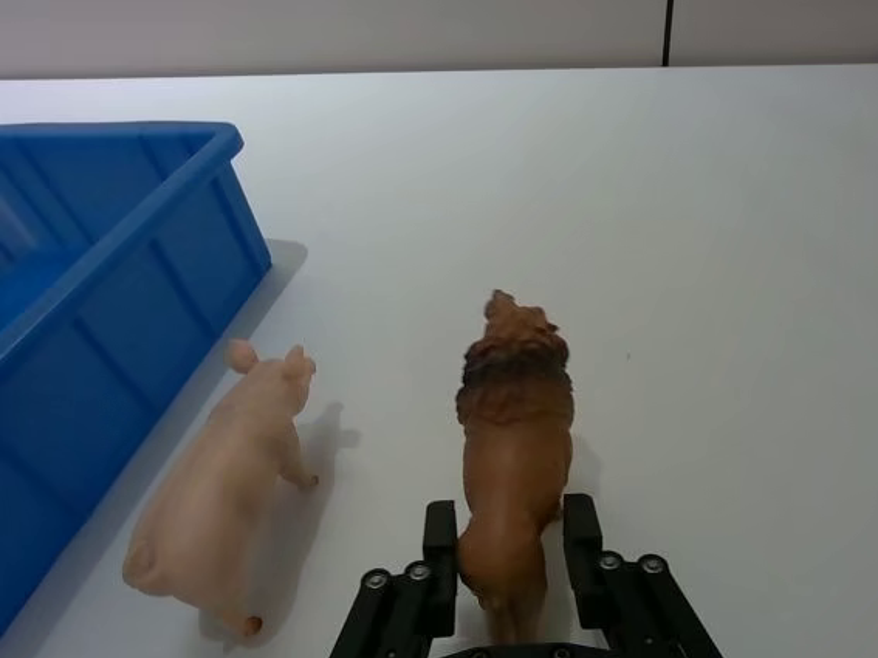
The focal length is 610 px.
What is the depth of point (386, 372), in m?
0.263
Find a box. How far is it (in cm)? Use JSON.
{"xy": [141, 287], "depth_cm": 23.6}
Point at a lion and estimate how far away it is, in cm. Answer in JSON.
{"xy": [514, 400], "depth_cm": 16.9}
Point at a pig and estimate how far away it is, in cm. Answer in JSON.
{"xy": [219, 493], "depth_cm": 17.0}
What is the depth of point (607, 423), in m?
0.232
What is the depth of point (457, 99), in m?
0.438
